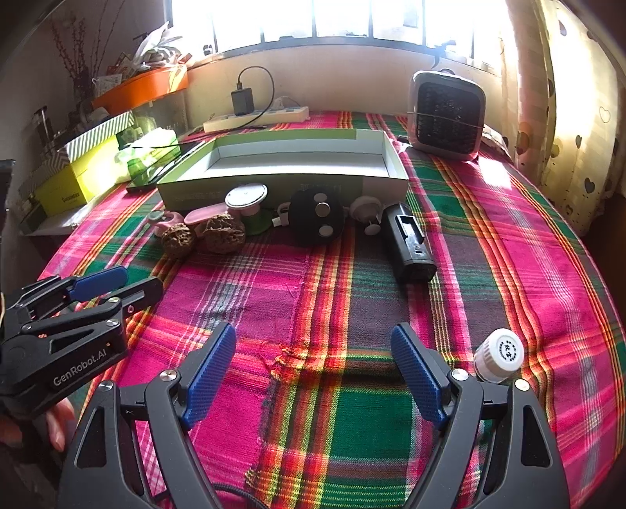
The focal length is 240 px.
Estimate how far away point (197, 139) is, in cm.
45.6
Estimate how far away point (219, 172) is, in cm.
28.0
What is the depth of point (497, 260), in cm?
15.3
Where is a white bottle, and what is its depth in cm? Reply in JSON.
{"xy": [500, 355], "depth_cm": 8.8}
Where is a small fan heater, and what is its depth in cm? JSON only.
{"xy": [446, 118], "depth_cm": 25.0}
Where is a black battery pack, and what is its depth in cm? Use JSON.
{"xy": [409, 243], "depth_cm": 14.3}
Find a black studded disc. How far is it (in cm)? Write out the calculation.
Pixel: (317, 221)
Edges: (288, 221), (342, 207)
Size in pixels = sqrt((342 - 288)^2 + (221 - 207)^2) = 56 px
Actual size ≈ 4.1 cm
Distance = focal length * actual size / size in pixels = 240 * 4.1 / 56 = 17.6 cm
